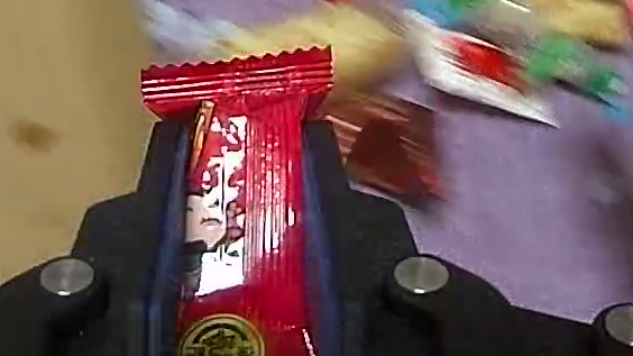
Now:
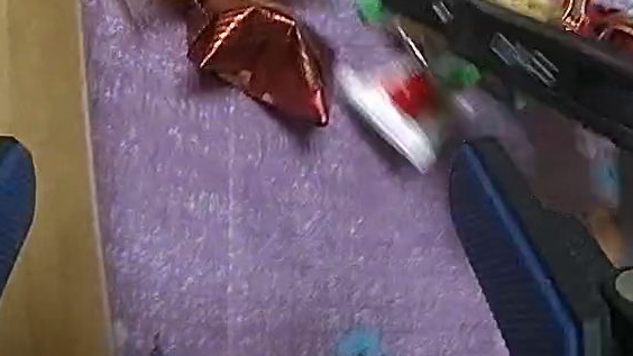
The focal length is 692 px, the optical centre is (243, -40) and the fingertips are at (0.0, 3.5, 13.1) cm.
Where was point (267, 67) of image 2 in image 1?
[382, 160]
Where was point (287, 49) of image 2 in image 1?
[396, 140]
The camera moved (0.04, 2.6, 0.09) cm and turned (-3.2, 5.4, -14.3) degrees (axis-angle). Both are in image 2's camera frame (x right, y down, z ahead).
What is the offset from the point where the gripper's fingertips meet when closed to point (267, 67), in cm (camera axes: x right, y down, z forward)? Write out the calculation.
In image 1: (382, 160)
Lens distortion: too large to triangulate
Depth by eye ≈ 22.4 cm
Right of the camera = (x - centre x) · depth / focal length = (267 - 243) · 22.4 / 692 = 0.8 cm
Down from the camera = (y - centre y) · depth / focal length = (67 - (-40)) · 22.4 / 692 = 3.5 cm
Offset = (right, down, depth) - fingertips = (0.8, 3.5, 22.4) - (0.0, 3.5, 13.1) = (0.8, 0.0, 9.3) cm
Would the fingertips close on that exact spot? no
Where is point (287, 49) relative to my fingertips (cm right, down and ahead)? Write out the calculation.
In image 1: (396, 140)
Lens distortion: too large to triangulate
Depth by eye ≈ 21.8 cm
Right of the camera = (x - centre x) · depth / focal length = (287 - 243) · 21.8 / 692 = 1.4 cm
Down from the camera = (y - centre y) · depth / focal length = (49 - (-40)) · 21.8 / 692 = 2.8 cm
Offset = (right, down, depth) - fingertips = (1.4, 2.8, 21.8) - (0.0, 3.5, 13.1) = (1.4, -0.7, 8.7) cm
Would the fingertips close on that exact spot? no
